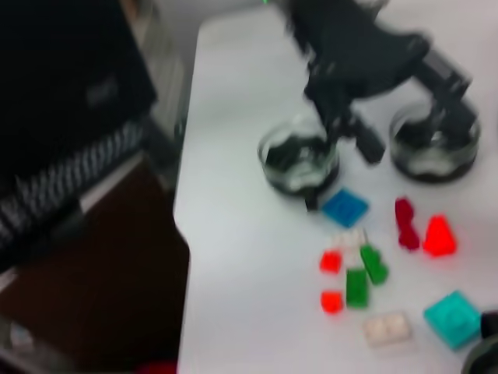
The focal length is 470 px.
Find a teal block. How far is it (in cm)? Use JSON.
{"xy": [454, 319], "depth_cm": 33.9}
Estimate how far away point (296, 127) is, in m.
0.463
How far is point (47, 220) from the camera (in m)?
0.759
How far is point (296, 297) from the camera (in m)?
0.385
